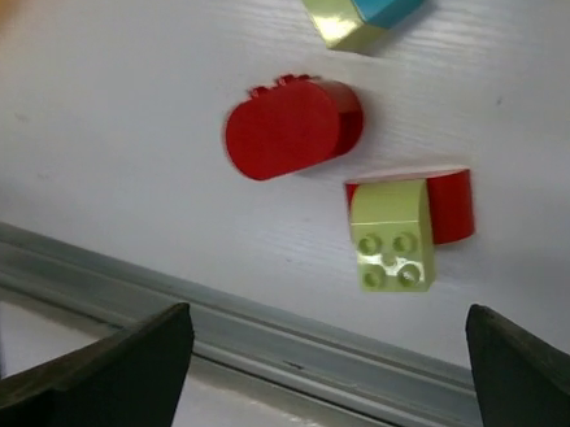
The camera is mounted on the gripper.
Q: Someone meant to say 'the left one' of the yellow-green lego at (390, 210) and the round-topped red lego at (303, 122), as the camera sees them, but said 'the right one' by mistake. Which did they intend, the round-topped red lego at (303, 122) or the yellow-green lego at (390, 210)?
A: the round-topped red lego
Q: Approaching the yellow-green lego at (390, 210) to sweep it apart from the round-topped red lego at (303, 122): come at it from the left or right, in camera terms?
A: left
